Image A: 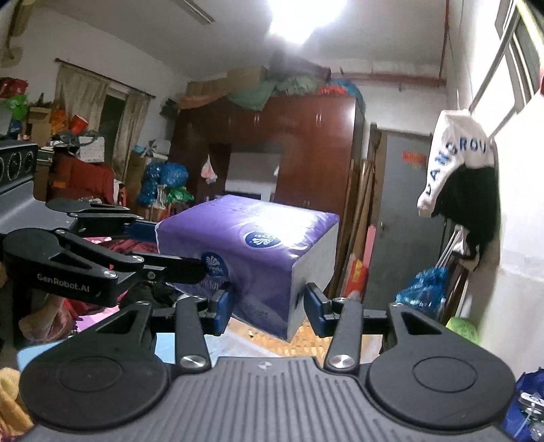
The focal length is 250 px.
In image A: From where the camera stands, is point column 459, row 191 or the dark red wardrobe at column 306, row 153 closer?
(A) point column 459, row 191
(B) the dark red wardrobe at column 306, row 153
(A)
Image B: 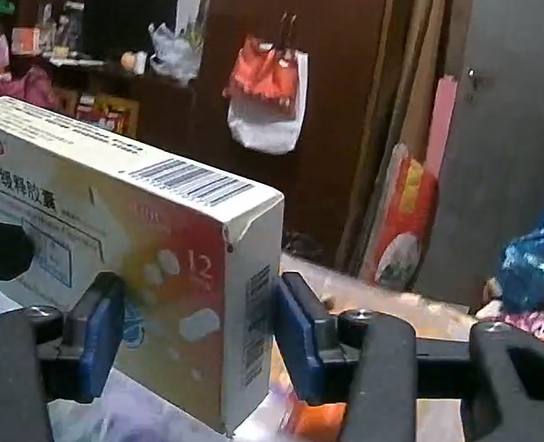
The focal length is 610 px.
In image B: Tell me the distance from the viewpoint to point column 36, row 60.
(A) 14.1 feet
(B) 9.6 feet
(B)
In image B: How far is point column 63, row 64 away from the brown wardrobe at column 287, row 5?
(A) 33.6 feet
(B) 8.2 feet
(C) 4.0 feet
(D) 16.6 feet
(C)
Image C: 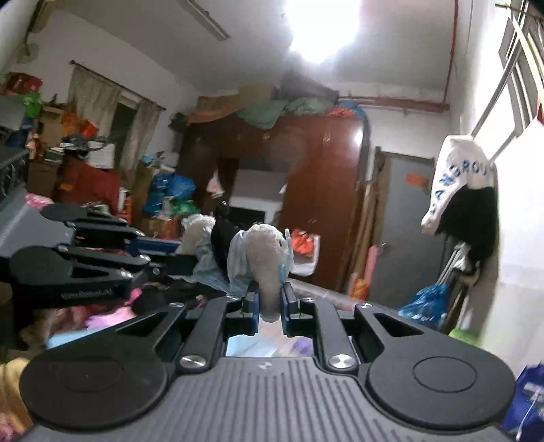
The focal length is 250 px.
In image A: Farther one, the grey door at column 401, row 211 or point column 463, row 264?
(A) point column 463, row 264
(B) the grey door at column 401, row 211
(B)
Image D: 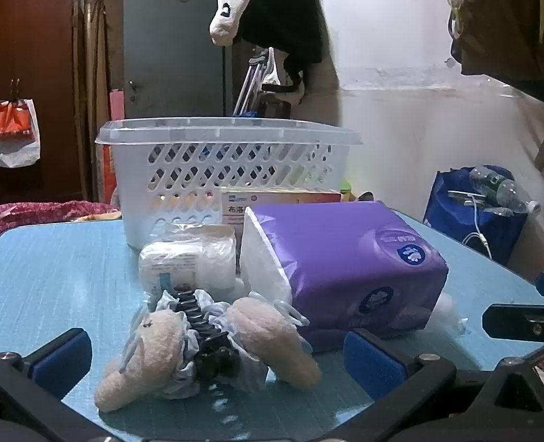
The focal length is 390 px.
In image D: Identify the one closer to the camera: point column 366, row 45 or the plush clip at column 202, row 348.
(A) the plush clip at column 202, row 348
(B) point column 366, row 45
(A)
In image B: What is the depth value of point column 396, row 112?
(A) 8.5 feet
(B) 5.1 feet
(A)
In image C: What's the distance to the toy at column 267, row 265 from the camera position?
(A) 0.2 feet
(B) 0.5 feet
(B)
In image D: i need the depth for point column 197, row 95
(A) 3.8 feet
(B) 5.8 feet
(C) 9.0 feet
(C)
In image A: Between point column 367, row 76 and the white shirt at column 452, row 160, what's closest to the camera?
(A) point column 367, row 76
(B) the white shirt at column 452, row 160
(B)
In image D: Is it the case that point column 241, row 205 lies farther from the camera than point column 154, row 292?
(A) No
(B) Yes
(B)
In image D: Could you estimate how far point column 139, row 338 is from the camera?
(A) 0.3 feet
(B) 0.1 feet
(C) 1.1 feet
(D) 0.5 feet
(D)
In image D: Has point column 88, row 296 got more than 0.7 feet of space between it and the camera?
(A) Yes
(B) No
(A)
